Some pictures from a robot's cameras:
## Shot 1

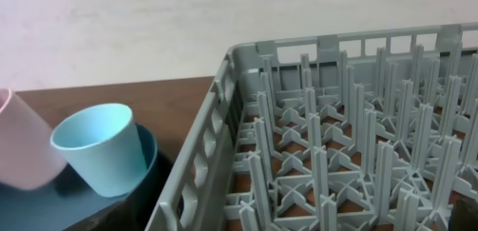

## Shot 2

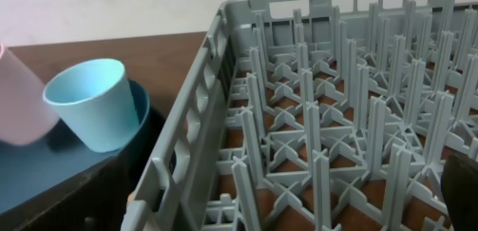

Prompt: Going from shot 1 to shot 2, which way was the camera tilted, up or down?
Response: down

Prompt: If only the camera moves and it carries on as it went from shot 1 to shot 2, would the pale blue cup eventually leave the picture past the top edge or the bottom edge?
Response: the top edge

